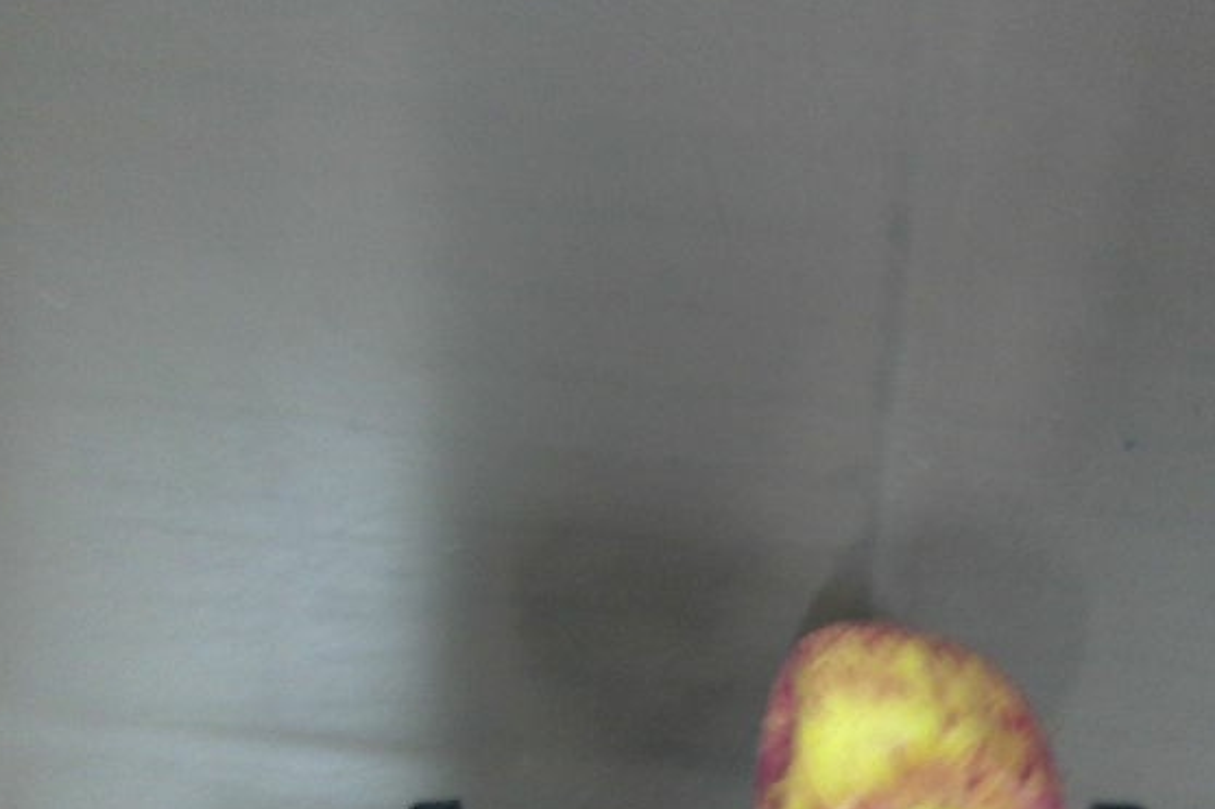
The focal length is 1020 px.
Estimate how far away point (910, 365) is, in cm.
27.2
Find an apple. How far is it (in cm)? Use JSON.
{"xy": [908, 788], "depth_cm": 22.3}
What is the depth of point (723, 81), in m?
0.260
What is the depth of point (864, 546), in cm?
28.0
